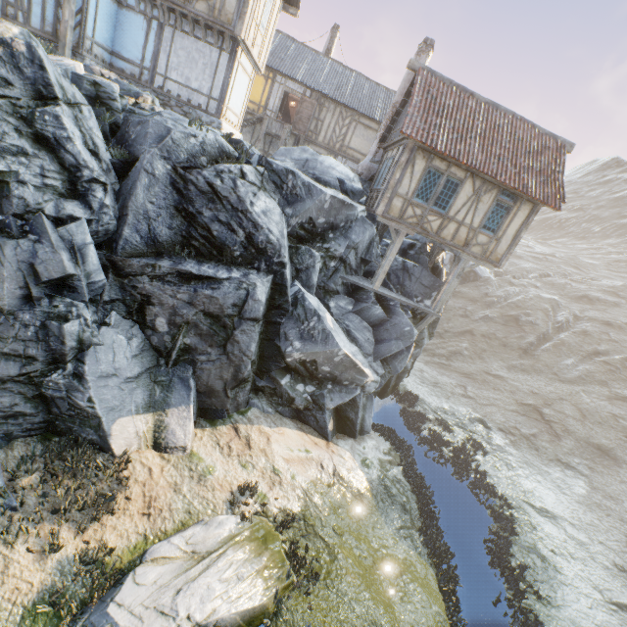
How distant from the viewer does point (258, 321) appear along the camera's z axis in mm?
9914

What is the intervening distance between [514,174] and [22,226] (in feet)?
52.3

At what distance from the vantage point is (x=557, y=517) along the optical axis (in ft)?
48.9

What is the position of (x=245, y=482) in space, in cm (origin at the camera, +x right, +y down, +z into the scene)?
(-184, 456, 846)

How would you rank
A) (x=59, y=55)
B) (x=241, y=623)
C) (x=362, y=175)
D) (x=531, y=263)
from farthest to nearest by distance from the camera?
(x=531, y=263)
(x=362, y=175)
(x=59, y=55)
(x=241, y=623)

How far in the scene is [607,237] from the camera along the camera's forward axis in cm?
7775

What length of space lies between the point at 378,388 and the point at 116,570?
11325 mm

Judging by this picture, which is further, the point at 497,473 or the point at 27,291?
the point at 497,473

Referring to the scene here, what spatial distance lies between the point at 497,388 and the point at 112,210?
27044 millimetres

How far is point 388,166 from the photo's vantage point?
557 inches

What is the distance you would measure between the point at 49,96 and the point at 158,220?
3.09 m

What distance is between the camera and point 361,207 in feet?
48.2

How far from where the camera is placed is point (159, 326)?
855cm

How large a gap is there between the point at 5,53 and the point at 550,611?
21.1 metres

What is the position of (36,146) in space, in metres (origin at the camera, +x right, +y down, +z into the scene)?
(-5.57, -3.36, 6.31)

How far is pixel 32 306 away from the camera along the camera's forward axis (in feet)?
20.8

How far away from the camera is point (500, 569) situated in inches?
449

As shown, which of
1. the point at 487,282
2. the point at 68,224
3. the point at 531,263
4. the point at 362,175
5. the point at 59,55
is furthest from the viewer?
the point at 531,263

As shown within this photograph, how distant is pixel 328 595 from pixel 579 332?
118 feet

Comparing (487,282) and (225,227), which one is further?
(487,282)

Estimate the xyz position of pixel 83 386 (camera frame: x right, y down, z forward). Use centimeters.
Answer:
(-511, 162, 697)

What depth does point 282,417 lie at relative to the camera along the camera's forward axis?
39.3ft
